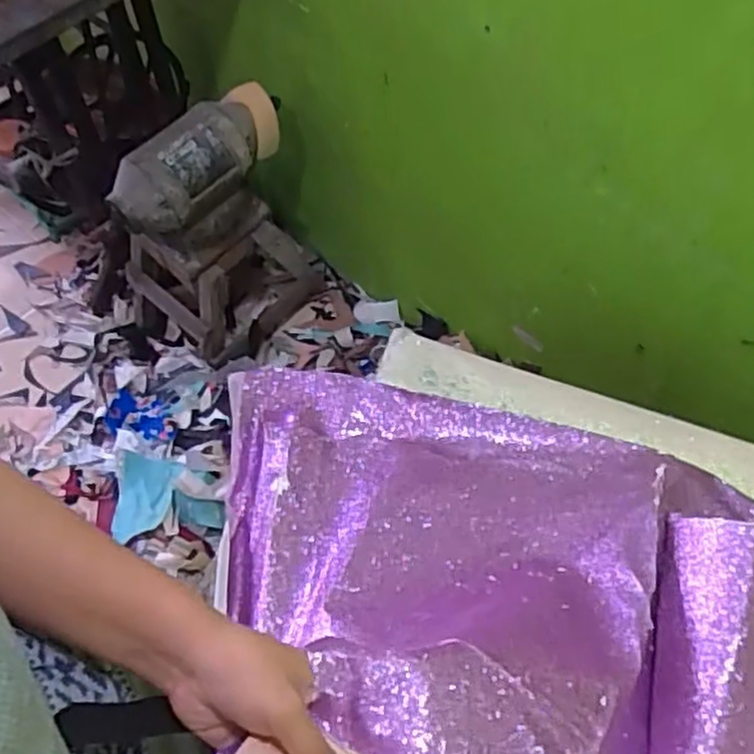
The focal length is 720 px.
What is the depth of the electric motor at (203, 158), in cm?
108.2
